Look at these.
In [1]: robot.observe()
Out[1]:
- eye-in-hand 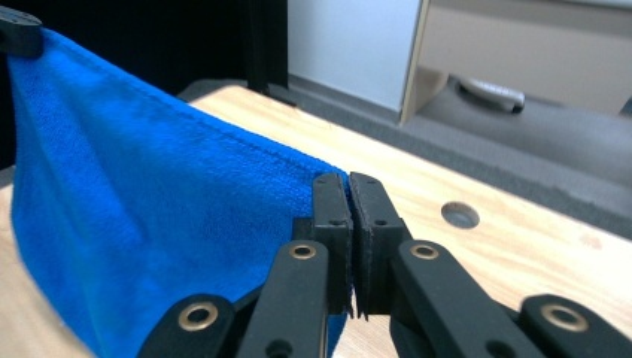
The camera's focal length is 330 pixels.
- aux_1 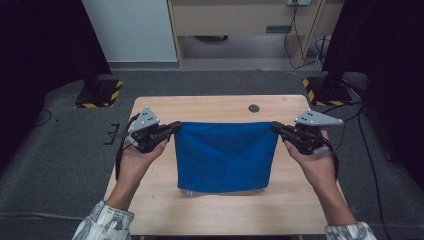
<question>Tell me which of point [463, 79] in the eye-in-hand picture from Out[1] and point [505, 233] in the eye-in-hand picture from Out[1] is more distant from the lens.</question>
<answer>point [463, 79] in the eye-in-hand picture from Out[1]</answer>
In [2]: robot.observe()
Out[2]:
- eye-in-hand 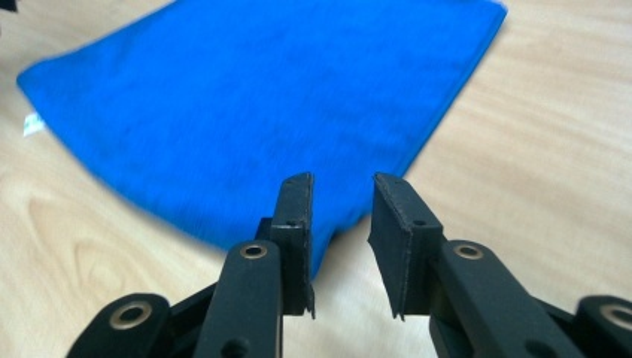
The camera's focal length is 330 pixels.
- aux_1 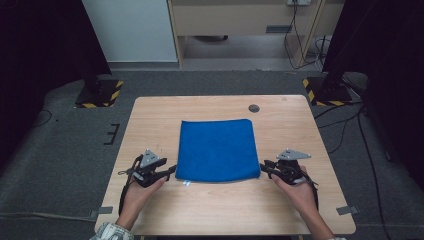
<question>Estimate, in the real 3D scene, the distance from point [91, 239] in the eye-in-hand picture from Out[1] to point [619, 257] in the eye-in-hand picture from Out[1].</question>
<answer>54.8 cm</answer>
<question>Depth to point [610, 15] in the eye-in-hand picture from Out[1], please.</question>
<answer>103.9 cm</answer>
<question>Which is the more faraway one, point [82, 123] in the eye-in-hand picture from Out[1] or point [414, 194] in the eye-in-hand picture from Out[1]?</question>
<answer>point [414, 194] in the eye-in-hand picture from Out[1]</answer>
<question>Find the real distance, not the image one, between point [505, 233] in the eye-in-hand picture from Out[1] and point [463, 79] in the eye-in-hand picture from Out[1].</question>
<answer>171.9 cm</answer>
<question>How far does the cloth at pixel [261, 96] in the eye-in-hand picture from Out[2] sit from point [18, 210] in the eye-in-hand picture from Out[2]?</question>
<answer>16.8 cm</answer>
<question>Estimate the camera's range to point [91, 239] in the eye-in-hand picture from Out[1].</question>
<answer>21.3 cm</answer>
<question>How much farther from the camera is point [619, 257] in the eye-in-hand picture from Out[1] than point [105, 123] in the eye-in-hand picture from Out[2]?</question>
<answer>15.5 cm</answer>
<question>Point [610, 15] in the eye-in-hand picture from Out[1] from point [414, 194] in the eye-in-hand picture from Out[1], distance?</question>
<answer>112.7 cm</answer>
